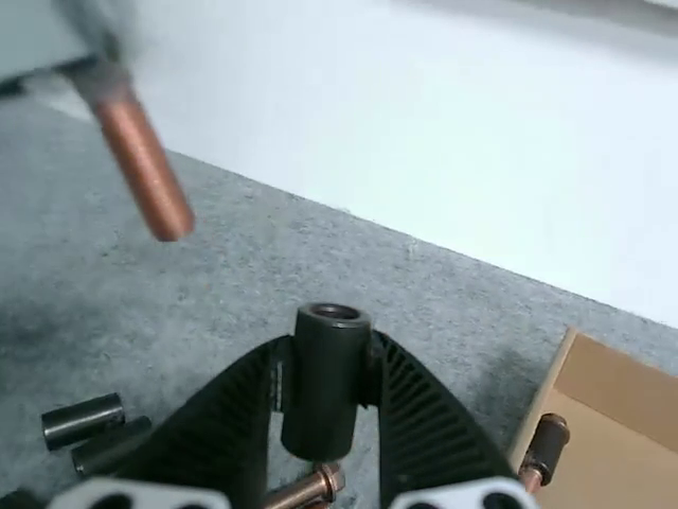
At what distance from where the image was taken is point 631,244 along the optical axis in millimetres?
418

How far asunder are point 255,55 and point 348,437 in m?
0.446

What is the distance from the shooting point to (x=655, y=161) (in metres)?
0.386

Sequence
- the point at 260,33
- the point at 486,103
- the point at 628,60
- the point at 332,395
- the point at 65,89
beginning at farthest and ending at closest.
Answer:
the point at 65,89 → the point at 260,33 → the point at 486,103 → the point at 628,60 → the point at 332,395

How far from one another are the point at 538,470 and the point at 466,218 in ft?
0.856

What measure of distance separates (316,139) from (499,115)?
18.1 cm

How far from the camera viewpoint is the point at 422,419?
9.2cm

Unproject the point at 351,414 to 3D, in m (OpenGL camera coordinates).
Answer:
(0.000, -0.039, -0.117)

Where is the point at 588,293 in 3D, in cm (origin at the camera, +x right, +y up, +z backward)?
(22.3, -3.6, -45.0)

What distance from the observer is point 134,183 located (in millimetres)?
83

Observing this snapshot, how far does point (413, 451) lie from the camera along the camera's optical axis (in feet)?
0.279

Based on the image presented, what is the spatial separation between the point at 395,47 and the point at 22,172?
1.199 ft

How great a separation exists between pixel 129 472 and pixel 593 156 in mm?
420

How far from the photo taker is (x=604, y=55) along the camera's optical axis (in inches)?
14.52

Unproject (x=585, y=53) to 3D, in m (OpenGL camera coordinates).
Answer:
(0.182, 0.157, -0.373)

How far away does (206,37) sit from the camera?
49.2 centimetres

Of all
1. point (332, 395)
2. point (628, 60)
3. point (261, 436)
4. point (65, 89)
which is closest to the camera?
point (261, 436)

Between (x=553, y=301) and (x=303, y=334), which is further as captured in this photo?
(x=553, y=301)

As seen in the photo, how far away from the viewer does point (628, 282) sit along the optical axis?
0.432m

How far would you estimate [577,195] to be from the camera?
16.46 inches

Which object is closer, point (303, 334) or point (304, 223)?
point (303, 334)

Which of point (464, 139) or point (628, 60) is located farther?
point (464, 139)

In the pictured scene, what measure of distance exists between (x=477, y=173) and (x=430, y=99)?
0.262ft
